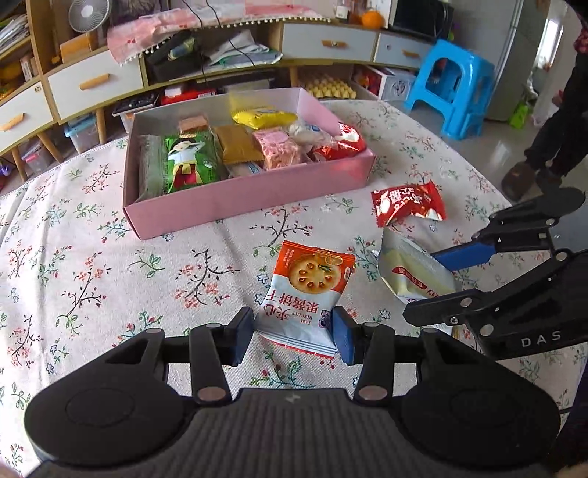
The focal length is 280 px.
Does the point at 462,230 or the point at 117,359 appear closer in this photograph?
the point at 117,359

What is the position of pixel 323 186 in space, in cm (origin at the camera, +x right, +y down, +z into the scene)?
(3.3, -6.5, 27.3)

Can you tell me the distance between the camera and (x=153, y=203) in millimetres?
203

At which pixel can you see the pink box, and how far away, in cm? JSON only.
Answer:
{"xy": [250, 195], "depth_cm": 24.4}

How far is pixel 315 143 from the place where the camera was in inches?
10.95

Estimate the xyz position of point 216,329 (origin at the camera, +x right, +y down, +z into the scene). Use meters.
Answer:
(-0.030, 0.032, 0.104)

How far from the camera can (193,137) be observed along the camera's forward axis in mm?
257

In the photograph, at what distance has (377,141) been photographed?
1.207 ft

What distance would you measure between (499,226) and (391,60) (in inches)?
53.12

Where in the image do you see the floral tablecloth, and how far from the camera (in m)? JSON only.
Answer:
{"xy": [110, 276], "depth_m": 0.204}

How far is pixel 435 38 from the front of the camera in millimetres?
960

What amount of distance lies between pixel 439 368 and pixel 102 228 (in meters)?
0.296

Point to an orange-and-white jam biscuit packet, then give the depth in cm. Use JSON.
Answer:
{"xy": [305, 294], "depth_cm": 15.6}

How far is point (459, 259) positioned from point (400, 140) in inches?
10.97

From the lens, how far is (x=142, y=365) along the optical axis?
6.8cm

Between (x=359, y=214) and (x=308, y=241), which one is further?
(x=359, y=214)

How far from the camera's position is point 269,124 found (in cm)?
30.9

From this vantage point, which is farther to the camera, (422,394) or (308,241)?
(308,241)

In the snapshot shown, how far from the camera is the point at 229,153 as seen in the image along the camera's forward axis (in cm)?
25.2

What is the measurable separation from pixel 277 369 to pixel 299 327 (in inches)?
1.99
